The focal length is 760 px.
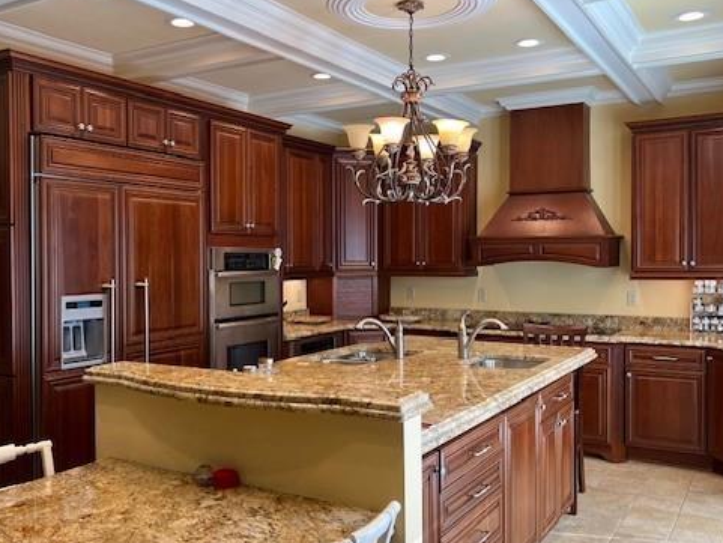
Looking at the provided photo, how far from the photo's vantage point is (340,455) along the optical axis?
2.09m

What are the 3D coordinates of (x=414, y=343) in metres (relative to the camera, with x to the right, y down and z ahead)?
(0.33, 0.46, 4.82)

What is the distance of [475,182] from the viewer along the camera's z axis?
677 cm

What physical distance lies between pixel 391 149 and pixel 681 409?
119 inches

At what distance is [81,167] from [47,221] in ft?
1.21

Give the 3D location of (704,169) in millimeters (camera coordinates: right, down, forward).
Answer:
(2423, -723, 5525)

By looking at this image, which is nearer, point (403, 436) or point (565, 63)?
point (403, 436)

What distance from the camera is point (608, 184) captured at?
6223 millimetres

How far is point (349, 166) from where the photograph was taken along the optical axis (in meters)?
6.53

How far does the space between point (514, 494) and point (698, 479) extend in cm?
260

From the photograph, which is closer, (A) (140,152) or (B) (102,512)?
(B) (102,512)

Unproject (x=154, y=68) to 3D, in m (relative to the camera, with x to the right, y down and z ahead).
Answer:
(-1.35, -1.32, 4.89)

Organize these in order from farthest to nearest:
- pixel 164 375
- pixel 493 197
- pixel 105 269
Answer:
pixel 493 197 → pixel 105 269 → pixel 164 375

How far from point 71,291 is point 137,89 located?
1.21 meters

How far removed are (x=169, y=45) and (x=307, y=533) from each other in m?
3.54

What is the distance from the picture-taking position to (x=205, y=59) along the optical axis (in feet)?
15.3

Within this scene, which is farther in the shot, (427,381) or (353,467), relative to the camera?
(427,381)

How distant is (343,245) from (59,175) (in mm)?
3368

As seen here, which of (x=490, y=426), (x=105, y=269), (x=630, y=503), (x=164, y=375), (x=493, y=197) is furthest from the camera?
(x=493, y=197)

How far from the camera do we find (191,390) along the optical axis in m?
2.24

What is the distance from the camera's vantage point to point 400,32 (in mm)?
4392

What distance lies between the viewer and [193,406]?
92.8 inches

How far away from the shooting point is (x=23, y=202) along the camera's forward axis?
3.56 m
